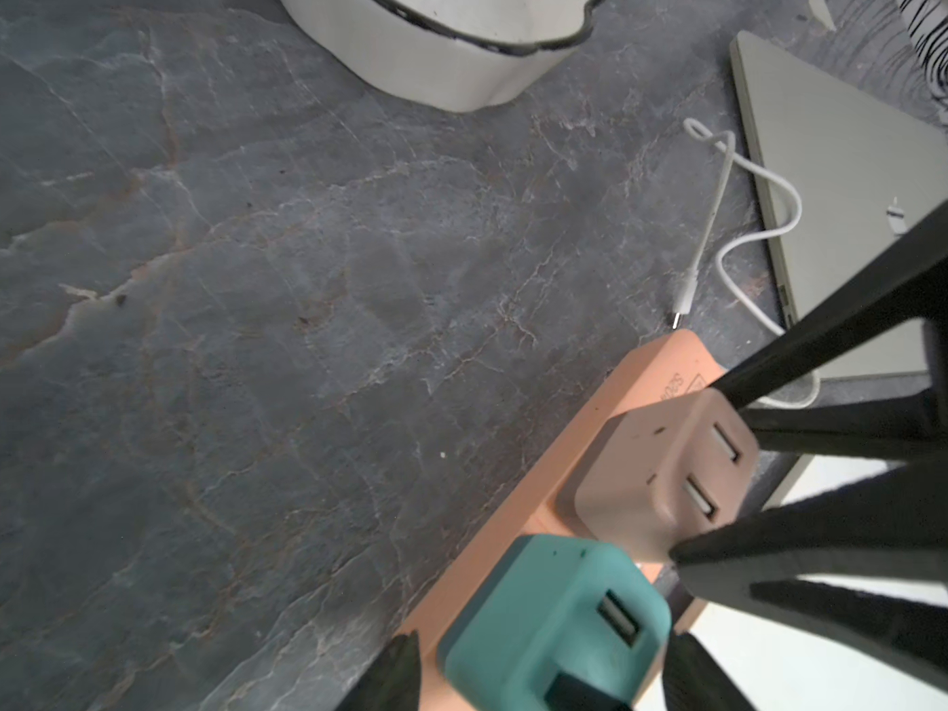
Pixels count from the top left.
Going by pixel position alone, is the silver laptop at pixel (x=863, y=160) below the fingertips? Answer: No.
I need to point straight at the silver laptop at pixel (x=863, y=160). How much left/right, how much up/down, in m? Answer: right by 0.241, up by 0.082
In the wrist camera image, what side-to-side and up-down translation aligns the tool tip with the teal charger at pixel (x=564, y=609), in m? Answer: right by 0.005, up by 0.011
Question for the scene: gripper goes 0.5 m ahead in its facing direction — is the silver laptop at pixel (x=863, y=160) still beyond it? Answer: No.
